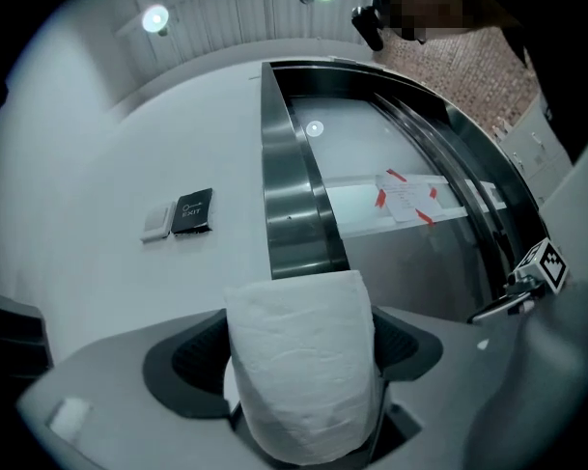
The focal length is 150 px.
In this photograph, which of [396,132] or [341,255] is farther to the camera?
[396,132]

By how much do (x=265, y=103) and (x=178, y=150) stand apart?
318 millimetres

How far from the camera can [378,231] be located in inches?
17.01

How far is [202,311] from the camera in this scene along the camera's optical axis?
0.19 meters

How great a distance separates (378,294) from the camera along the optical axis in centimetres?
35.8

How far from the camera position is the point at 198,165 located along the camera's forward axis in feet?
1.06

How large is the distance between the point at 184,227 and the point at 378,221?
1.746 ft

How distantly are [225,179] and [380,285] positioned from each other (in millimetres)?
487

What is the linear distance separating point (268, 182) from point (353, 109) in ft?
3.58

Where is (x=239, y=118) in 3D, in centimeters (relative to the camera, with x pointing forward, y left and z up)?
(42.0, 19.3, 41.2)

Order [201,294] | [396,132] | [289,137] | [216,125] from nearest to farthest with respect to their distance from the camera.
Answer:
[201,294] < [289,137] < [216,125] < [396,132]

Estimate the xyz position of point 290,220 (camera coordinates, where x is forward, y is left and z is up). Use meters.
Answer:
(0.196, 0.005, 0.020)

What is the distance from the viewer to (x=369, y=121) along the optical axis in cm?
73.0

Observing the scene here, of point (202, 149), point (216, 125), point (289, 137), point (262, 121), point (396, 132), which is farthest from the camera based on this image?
point (396, 132)

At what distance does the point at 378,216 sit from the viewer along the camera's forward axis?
1.482 feet

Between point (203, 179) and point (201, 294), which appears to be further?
point (203, 179)

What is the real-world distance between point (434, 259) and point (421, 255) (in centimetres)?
6.1

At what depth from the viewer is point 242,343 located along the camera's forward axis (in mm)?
77

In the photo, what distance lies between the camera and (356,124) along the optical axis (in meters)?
0.70

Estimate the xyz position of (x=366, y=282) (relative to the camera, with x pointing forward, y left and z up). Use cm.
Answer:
(37.3, -20.4, -13.4)

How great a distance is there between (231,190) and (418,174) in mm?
795

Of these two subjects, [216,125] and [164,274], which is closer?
[164,274]

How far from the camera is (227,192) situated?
11.02 inches
